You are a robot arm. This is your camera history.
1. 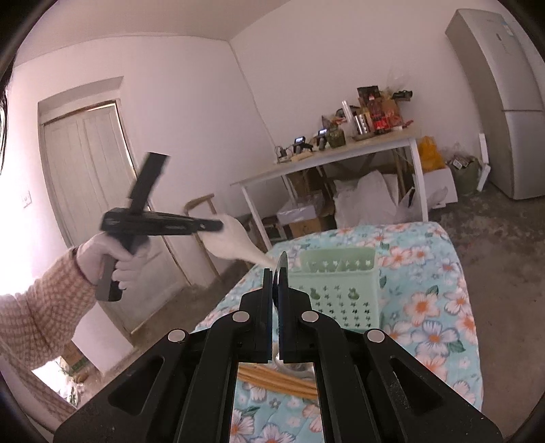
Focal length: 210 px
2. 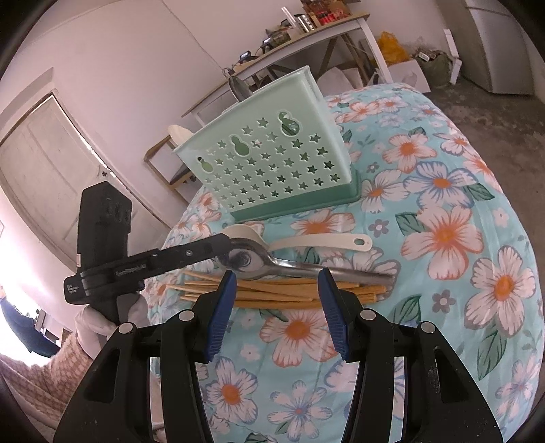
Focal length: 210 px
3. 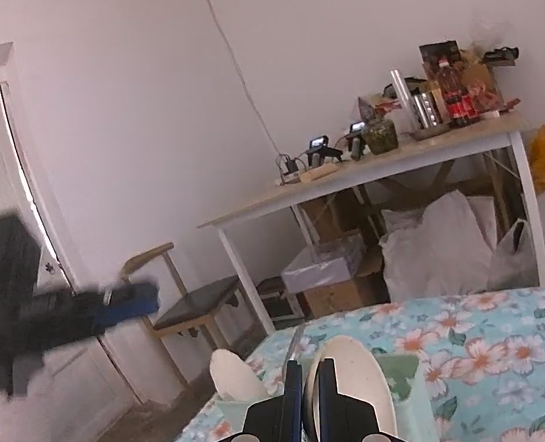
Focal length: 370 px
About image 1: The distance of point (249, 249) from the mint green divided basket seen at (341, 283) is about 0.15 meters.
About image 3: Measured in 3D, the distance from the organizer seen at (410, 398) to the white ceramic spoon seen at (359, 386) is 0.12 meters.
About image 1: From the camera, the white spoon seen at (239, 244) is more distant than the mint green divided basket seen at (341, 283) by 0.05 meters.
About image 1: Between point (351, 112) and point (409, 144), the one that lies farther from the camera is point (351, 112).
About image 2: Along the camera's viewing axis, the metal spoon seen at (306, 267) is 0.18 meters out.
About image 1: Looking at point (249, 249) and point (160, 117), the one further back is point (160, 117).
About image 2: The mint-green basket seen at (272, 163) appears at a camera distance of 0.21 meters.
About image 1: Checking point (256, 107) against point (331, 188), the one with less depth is point (331, 188).
